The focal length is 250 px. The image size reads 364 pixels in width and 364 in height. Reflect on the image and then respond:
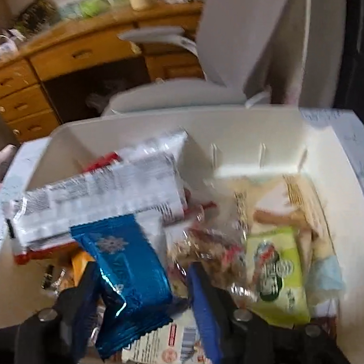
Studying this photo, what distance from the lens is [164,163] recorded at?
0.692 ft

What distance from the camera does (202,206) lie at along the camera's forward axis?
0.751 feet

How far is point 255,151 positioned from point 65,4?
145.1 centimetres

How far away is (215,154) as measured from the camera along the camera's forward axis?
29.5cm

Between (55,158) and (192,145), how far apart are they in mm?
162

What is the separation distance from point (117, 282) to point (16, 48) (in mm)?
1350

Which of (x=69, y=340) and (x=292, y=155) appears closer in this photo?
(x=69, y=340)

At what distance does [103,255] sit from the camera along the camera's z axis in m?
0.103

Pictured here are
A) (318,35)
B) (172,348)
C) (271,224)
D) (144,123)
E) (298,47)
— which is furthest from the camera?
(298,47)

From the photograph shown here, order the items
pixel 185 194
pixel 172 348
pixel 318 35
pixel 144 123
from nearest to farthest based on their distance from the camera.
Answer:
pixel 172 348
pixel 185 194
pixel 144 123
pixel 318 35

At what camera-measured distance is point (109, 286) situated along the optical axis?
3.63 inches

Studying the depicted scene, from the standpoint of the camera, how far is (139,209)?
0.197 meters

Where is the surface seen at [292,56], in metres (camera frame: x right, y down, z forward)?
(0.234, -0.258, 0.428)

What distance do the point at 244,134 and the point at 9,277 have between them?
283 mm

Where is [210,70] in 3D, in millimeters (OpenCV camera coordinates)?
(105, -372, 769)

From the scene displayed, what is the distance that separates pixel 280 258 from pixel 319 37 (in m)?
0.419

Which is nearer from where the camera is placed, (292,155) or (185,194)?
(185,194)

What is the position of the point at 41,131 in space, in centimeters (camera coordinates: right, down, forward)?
(-72.8, -28.5, 113.8)

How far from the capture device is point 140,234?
0.118m

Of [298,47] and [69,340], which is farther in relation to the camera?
[298,47]

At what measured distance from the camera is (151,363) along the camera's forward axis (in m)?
0.141

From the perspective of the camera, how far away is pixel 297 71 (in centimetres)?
42.8

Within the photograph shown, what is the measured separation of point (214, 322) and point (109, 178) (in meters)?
0.153
